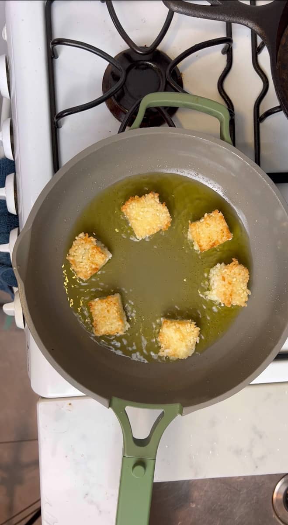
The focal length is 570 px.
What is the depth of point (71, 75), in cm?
60.9
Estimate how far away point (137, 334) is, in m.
0.671
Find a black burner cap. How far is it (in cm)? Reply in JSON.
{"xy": [139, 83], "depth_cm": 60.8}
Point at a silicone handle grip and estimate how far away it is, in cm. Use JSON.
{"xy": [189, 104], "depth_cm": 55.7}
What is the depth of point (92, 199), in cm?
66.1
